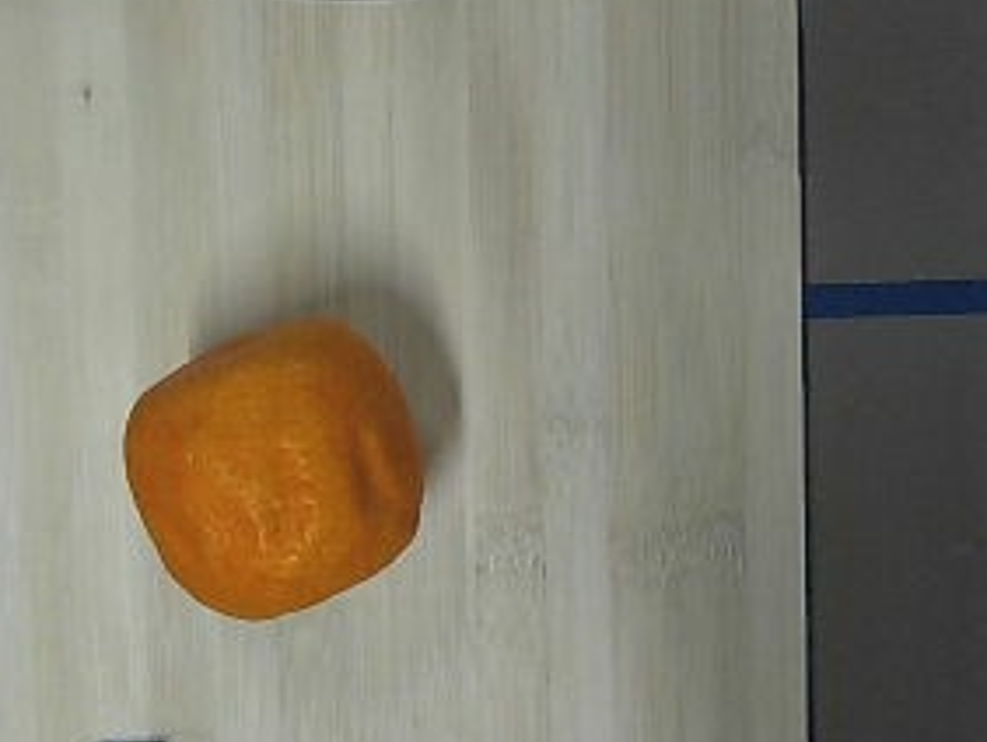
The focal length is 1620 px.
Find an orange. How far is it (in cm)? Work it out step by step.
Location: (274, 467)
Endpoints: (147, 530), (412, 410)
Size in the image = √((412 − 147)² + (530 − 410)²) = 291 px
True size ≈ 7.2 cm
Distance from the camera = focal length × true size / size in the image = 1620 × 7.2 / 291 = 40.1 cm
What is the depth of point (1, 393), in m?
0.45
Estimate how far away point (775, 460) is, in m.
0.45
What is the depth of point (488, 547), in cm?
45.5
